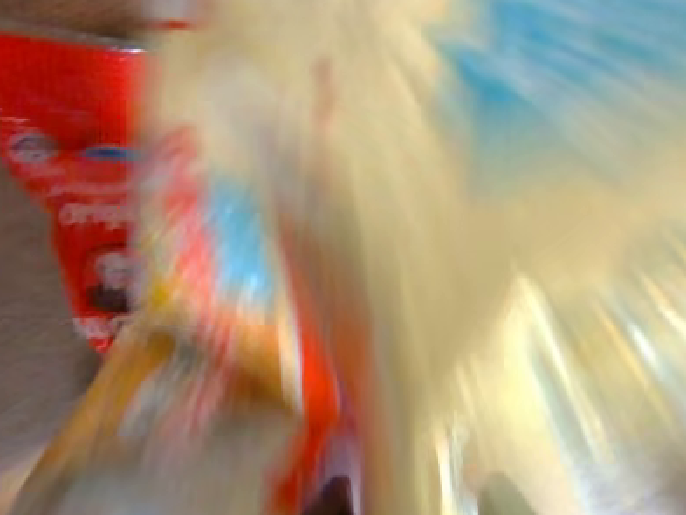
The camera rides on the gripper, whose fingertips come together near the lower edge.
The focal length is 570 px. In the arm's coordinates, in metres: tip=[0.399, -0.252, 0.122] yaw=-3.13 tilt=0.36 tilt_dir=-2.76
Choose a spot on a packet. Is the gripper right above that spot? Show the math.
Packet: pixel (61, 75)
Spot straight below the gripper: (305, 287)
Error right in the picture: about -0.067 m
Error up in the picture: about 0.072 m
Picture right, in the arm's axes = (cos(yaw), sin(yaw)) = (cos(-3.13), sin(-3.13)) = (-1.000, -0.012)
Picture up, in the arm's axes = (-sin(yaw), cos(yaw)) = (0.012, -1.000)
Move = error right * picture right + error up * picture up = -0.067 * (-1.000, -0.012) + 0.072 * (0.012, -1.000) = (0.068, -0.071) m
Goal = tip + move = (0.399, -0.252) + (0.068, -0.071) = (0.467, -0.323) m
Length of the move = sqrt(0.068^2 + (-0.071)^2) = 0.098 m
Lined up (within 0.02 m)? 0.098 >= 0.02, so no
